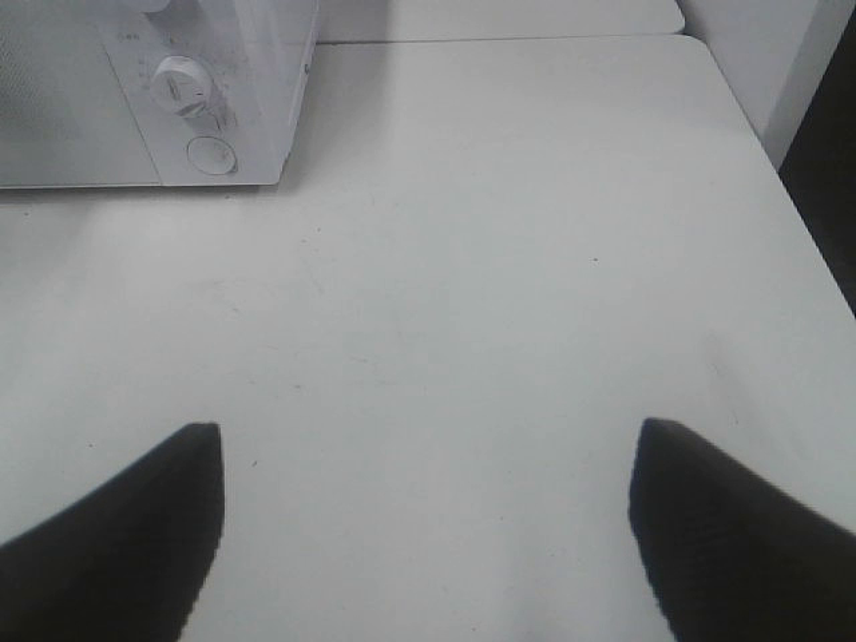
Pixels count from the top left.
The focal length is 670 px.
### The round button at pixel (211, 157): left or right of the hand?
left

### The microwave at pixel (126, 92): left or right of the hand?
left

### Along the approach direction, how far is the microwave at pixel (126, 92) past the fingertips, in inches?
around 15.2 in

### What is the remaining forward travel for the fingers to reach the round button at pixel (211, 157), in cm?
around 40.9 cm

